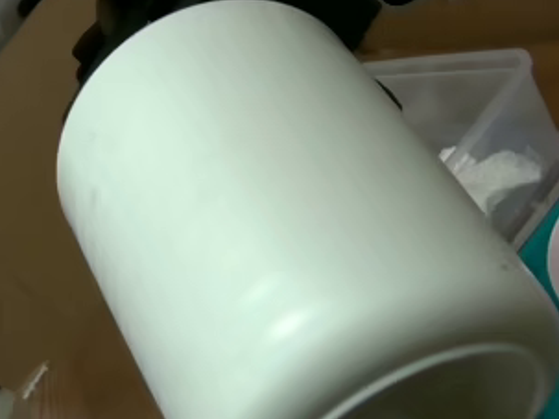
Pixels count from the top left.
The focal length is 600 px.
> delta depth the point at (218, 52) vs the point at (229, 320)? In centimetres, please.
Approx. 2.2 centimetres.
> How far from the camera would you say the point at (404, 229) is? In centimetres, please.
Approx. 7.7 centimetres.
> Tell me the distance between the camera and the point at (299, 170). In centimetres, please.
Approx. 8.2 centimetres.
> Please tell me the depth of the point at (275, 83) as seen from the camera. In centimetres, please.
Approx. 9.3 centimetres.
